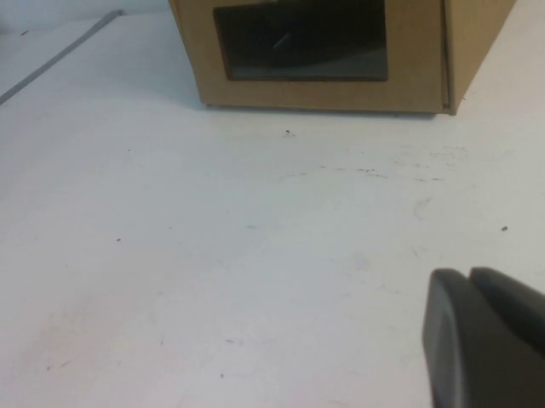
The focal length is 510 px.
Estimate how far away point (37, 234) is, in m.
0.467
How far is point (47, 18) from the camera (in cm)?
96.2
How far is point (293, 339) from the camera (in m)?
0.298
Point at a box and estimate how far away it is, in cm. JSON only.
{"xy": [387, 55], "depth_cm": 42.3}
